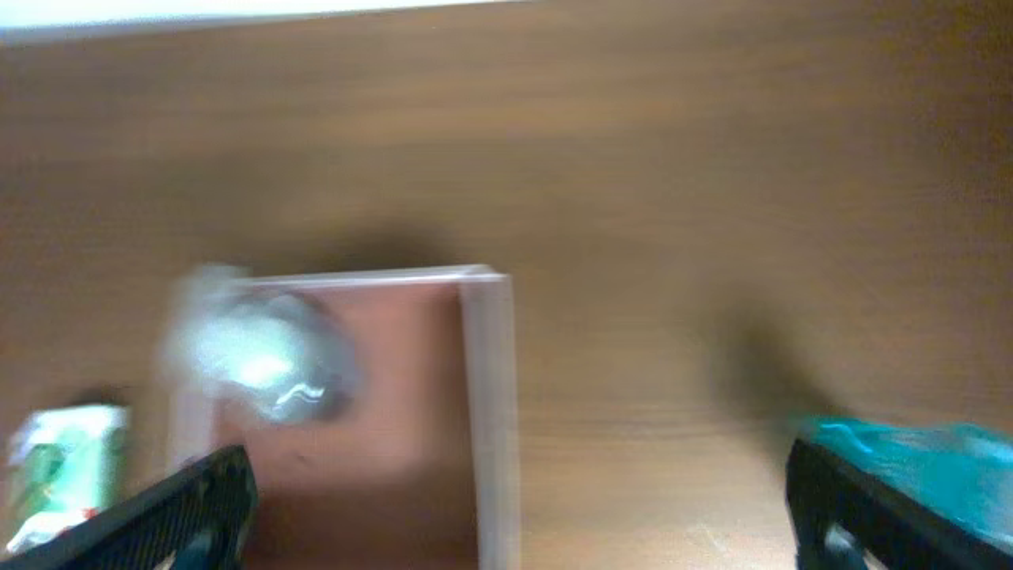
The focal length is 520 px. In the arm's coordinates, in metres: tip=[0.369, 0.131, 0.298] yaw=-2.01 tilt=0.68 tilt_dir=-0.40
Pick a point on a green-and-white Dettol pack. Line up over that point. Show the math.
Green-and-white Dettol pack: pixel (68, 440)
Going straight down, the gripper lands at: (518, 430)
Gap right in the picture ≈ -0.335 m
Gap up in the picture ≈ -0.009 m
Picture right, in the arm's axes = (cos(yaw), sin(yaw)) = (cos(-2.01), sin(-2.01)) = (-0.425, -0.905)
Picture up, in the arm's axes = (-sin(yaw), cos(yaw)) = (0.905, -0.425)
Move = gap right × picture right + gap up × picture up = -0.335 × (-0.425, -0.905) + (-0.009) × (0.905, -0.425) = (0.134, 0.307) m
Target = tip + move = (0.369, 0.131) + (0.134, 0.307) = (0.503, 0.438) m
Distance to move = √(0.134² + 0.307²) = 0.335 m
Lined up before moving (within 0.02 m)? 0.335 ≥ 0.02, so no
